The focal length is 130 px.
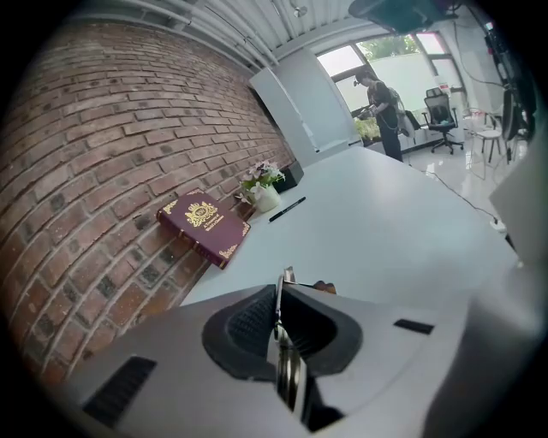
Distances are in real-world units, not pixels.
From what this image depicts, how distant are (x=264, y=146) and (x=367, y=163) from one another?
80.6 cm

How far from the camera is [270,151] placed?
1.032 metres

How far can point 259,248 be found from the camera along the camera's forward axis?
1.015ft

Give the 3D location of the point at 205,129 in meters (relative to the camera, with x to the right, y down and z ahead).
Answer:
(-0.329, -0.427, 0.497)

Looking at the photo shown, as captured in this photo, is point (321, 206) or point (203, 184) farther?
point (203, 184)

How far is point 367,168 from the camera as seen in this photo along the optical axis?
14.65 inches

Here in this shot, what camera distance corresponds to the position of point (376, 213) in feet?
0.657

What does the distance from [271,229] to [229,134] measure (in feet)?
2.067

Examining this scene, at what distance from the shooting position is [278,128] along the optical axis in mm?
1473

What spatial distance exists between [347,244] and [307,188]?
35.1cm

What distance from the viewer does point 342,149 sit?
47.98 inches

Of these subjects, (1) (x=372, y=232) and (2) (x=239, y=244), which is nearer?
(1) (x=372, y=232)

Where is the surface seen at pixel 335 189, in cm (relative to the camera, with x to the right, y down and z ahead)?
(18.3, -9.1, 36.9)

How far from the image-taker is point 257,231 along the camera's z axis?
0.403 metres

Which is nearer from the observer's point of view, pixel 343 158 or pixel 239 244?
pixel 239 244

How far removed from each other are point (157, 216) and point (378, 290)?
0.441 m

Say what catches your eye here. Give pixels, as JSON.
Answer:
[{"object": "person", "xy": [381, 107]}]

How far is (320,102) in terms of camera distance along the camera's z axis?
67.07 inches
